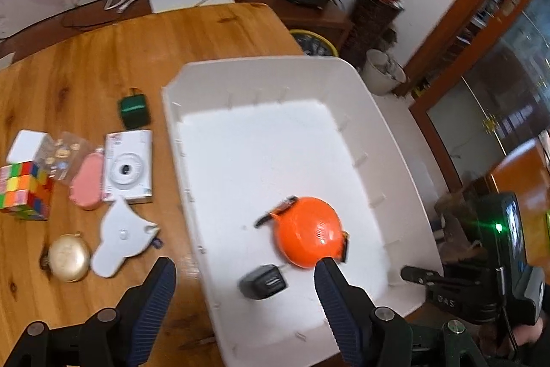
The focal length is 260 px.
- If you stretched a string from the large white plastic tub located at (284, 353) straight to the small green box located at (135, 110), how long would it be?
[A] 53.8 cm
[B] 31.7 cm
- B
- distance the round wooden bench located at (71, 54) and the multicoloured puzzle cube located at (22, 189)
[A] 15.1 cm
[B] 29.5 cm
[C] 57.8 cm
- B
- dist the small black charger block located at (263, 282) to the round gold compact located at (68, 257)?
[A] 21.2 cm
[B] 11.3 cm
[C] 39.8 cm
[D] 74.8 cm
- A
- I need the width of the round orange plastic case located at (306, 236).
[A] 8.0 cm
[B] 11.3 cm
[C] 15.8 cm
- A
